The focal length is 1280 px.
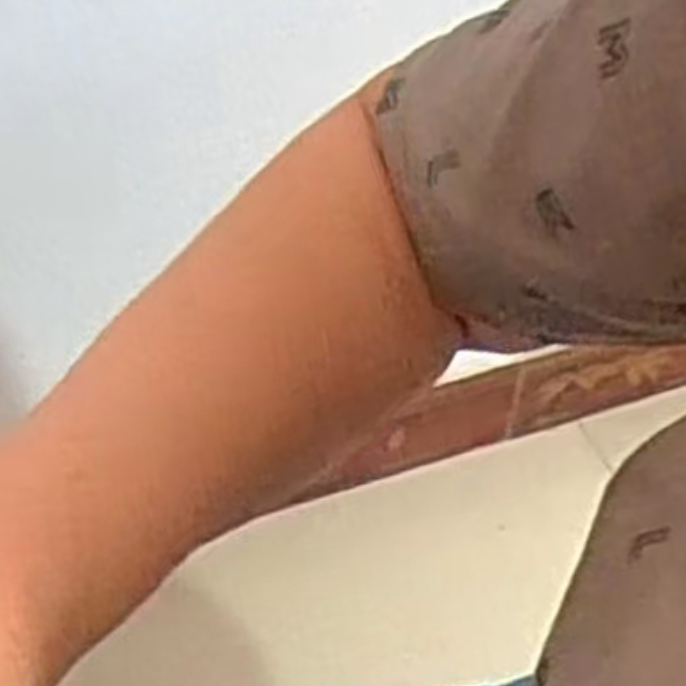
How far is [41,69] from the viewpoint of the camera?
0.82 meters

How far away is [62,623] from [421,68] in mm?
188

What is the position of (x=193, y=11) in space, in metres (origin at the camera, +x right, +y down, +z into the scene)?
(-0.097, -0.215, 0.817)

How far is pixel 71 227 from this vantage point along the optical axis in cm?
95.9

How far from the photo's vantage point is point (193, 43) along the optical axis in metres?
0.85

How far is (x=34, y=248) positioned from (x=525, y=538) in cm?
41.9

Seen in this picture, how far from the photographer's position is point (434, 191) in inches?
13.63

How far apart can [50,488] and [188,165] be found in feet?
2.22

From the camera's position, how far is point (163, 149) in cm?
93.0

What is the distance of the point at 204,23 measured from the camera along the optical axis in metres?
0.83

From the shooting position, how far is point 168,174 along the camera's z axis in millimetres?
951

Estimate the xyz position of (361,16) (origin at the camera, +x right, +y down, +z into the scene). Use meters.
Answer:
(0.013, -0.227, 0.889)

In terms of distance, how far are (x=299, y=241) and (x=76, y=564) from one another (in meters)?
0.11

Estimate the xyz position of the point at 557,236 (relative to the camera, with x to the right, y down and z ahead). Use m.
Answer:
(0.052, -0.026, 0.316)

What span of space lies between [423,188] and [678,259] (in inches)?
3.04

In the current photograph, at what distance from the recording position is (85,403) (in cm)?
32.1

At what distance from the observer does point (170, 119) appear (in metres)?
0.91

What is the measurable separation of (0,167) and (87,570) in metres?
0.65
